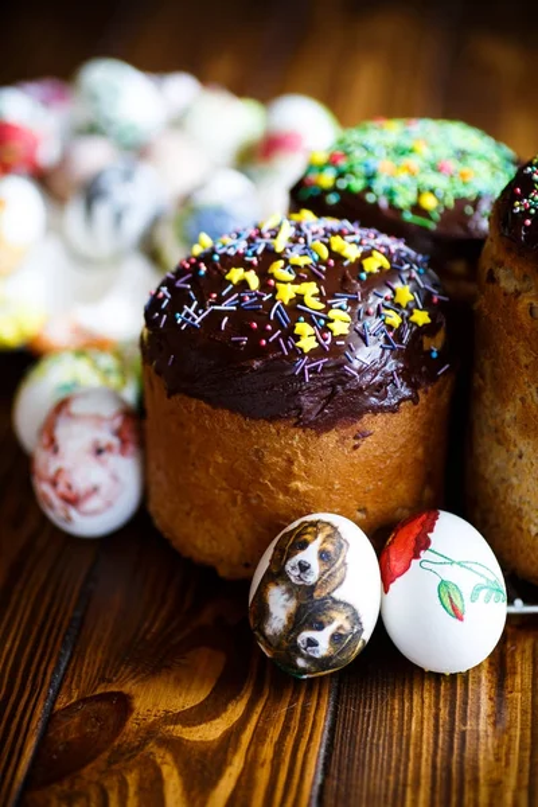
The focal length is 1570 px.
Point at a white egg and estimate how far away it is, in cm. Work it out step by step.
Location: (441, 592)
Endpoints: (425, 511), (459, 671)
Apparent size = sqrt((459 - 425)**2 + (671 - 511)**2) = 164 px
True size ~ 5.6 cm
Depth = focal length * true size / apparent size = 1570 * 5.6 / 164 = 53.6 cm
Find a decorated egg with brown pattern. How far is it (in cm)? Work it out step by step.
Location: (89, 463)
Endpoints: (85, 537), (93, 389)
Apparent size = sqrt((93 - 85)**2 + (537 - 389)**2) = 148 px
True size ~ 5.8 cm
Depth = focal length * true size / apparent size = 1570 * 5.8 / 148 = 61.5 cm
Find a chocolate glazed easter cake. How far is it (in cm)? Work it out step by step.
Location: (293, 386)
Endpoints: (188, 556), (385, 236)
Apparent size = sqrt((385 - 188)**2 + (556 - 236)**2) = 376 px
True size ~ 13.7 cm
Depth = focal length * true size / apparent size = 1570 * 13.7 / 376 = 57.2 cm
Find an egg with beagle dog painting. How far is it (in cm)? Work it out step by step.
Location: (315, 595)
Endpoints: (297, 677), (334, 514)
Apparent size = sqrt((334 - 297)**2 + (677 - 514)**2) = 167 px
True size ~ 5.7 cm
Depth = focal length * true size / apparent size = 1570 * 5.7 / 167 = 53.6 cm
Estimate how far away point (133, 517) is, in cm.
64.5
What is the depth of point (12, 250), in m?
0.731
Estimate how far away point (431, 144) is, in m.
0.670
